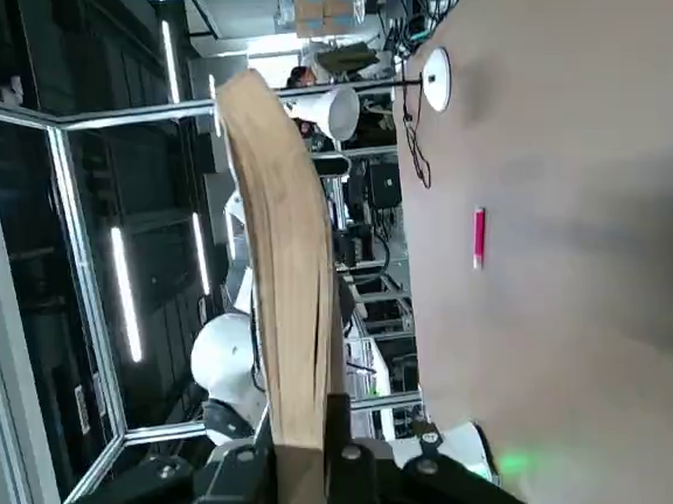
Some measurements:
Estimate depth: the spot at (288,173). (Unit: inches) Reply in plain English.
Relative to the camera, the spot at (288,173) sits at a depth of 4.7 in.

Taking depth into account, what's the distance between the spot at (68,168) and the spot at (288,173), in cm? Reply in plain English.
Measured point to point, the spot at (68,168) and the spot at (288,173) are 163.4 cm apart.

